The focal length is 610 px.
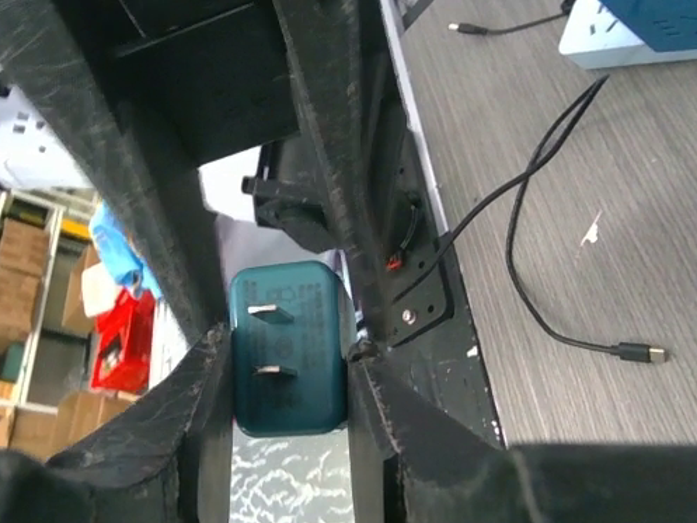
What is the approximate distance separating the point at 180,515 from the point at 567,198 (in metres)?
0.381

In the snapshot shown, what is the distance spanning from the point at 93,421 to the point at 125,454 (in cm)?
347.2

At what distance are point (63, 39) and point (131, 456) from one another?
0.328ft

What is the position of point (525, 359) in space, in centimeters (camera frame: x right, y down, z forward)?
(11.1, 6.2, 39.0)

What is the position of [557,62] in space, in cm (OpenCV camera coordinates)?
(14.9, -14.2, 44.5)

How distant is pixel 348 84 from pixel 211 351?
6.5cm

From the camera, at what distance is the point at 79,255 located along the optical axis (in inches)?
164.02

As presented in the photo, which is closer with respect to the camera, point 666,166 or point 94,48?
point 94,48

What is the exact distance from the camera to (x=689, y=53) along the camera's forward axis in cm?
35.8

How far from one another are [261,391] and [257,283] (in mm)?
26

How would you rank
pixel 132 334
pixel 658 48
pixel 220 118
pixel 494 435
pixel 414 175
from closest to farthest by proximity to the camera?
pixel 220 118, pixel 658 48, pixel 494 435, pixel 414 175, pixel 132 334

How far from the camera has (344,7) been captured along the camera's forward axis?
13.0 cm

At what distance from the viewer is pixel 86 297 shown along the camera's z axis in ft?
11.665

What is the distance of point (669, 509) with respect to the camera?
0.107 ft

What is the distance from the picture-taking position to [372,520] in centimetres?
8.1

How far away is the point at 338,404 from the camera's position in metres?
0.134

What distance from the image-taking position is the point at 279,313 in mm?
137

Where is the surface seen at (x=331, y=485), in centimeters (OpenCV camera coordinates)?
(-1.4, 18.5, 49.5)

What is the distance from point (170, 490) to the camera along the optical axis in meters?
0.062

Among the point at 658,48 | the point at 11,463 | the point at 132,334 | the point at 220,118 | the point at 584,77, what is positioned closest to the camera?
the point at 11,463

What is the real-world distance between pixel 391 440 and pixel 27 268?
438.2 cm

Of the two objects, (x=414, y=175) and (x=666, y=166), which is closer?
(x=666, y=166)

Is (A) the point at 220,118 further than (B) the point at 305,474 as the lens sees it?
No
